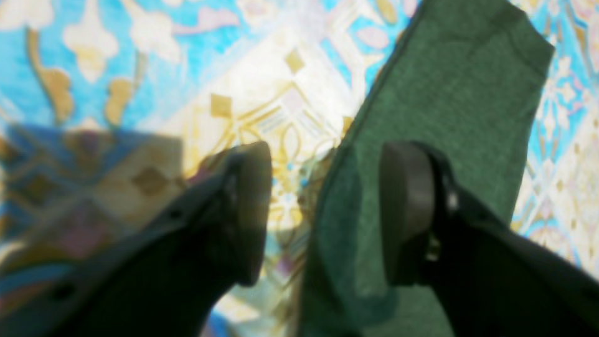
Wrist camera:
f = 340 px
<question>which is deeper the point @ (x=461, y=82) or pixel (x=82, y=15)
Answer in a sentence.</question>
<answer>The point @ (x=461, y=82) is deeper.</answer>
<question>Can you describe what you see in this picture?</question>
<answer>Two dark gripper fingers reach over a folded piece of dark green cloth lying on a colourful patterned surface in blue, white and yellow.</answer>
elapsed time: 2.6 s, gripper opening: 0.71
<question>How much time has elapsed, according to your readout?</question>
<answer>The elapsed time is 2.6 s.</answer>
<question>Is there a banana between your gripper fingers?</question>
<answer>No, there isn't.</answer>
<question>Say how much deeper pixel (x=540, y=95) sits than pixel (x=221, y=212). Roughly is fine. Tell me briefly.</question>
<answer>About 12 centimeters further away.</answer>
